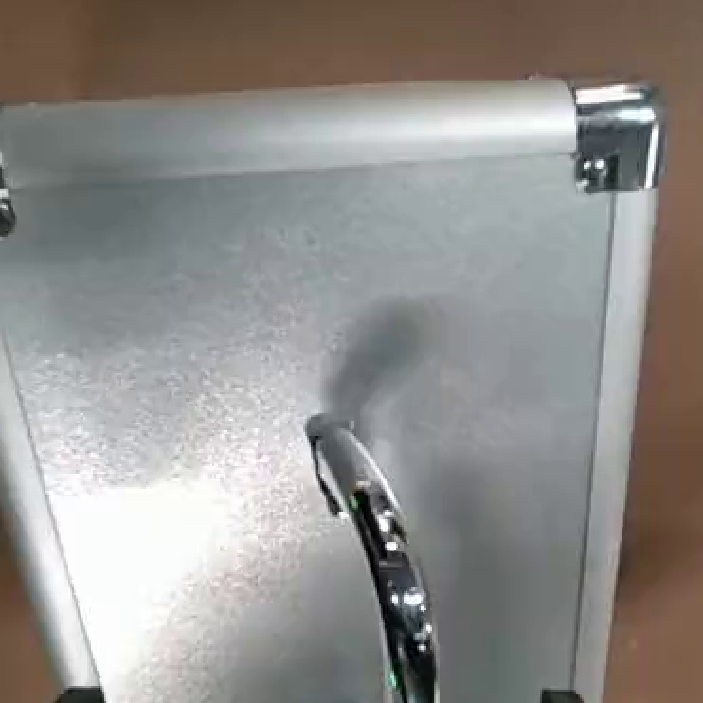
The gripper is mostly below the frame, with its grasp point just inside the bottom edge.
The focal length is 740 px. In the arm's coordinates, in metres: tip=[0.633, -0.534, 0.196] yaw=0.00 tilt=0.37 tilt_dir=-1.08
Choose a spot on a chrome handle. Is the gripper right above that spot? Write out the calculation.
Chrome handle: pixel (391, 622)
Going straight down, the gripper lands at: (312, 604)
Gap right in the image ≈ 0.012 m
Gap up in the image ≈ 0.025 m (as if seen from straight overhead; perspective puts the point's pixel below the landing spot)
Image right, in the arm's axes = (cos(yaw), sin(yaw)) = (cos(0.00), sin(0.00)) = (1.000, 0.000)
Image up, in the arm's axes = (-sin(yaw), cos(yaw)) = (0.000, 1.000)
Move = gap right × image right + gap up × image up = 0.012 × (1.000, 0.000) + 0.025 × (0.000, 1.000) = (0.012, 0.025) m
Target = tip + move = (0.633, -0.534) + (0.012, 0.025) = (0.645, -0.509) m
Distance to move = √(0.012² + 0.025²) = 0.028 m
Lined up (within 0.02 m)? 0.028 ≥ 0.02, so no
